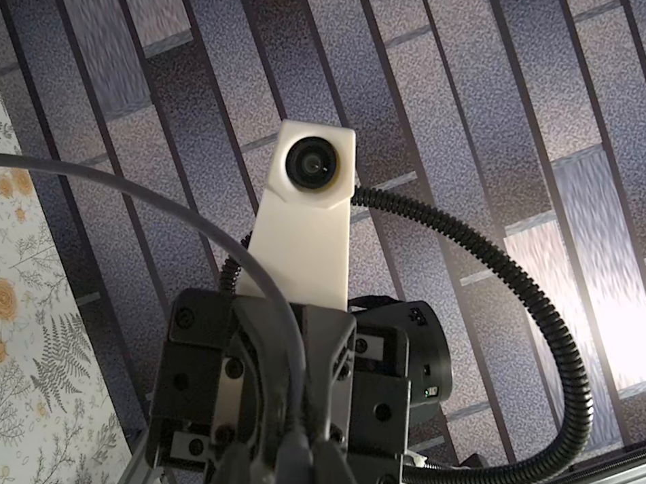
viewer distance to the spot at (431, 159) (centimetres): 70.0
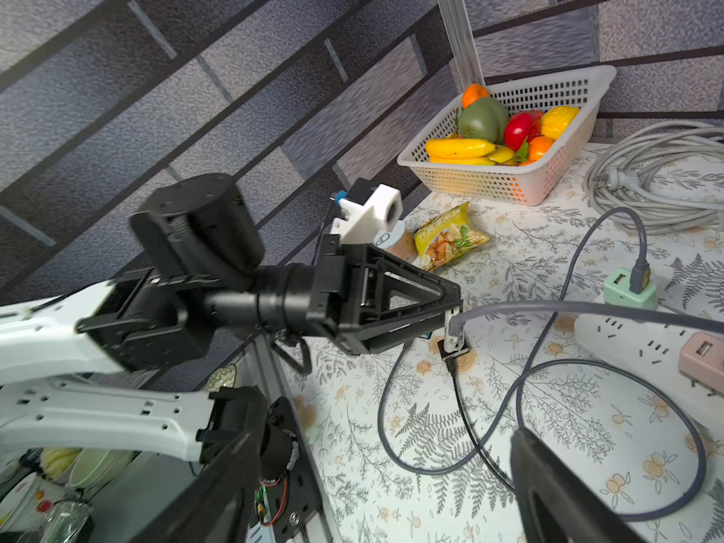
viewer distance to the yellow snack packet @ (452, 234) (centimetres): 53.6
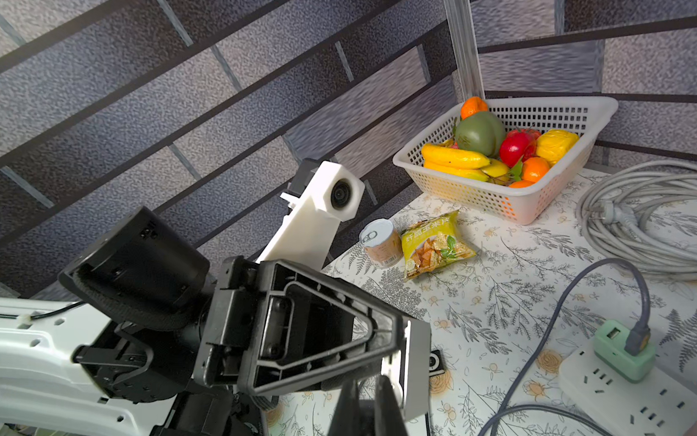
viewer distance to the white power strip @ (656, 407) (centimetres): 24.2
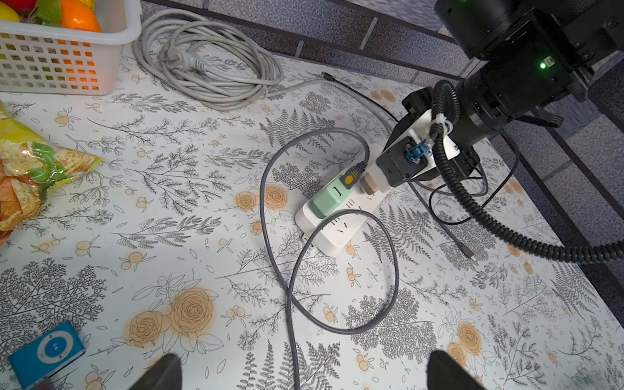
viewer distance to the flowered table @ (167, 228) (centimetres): 32.0
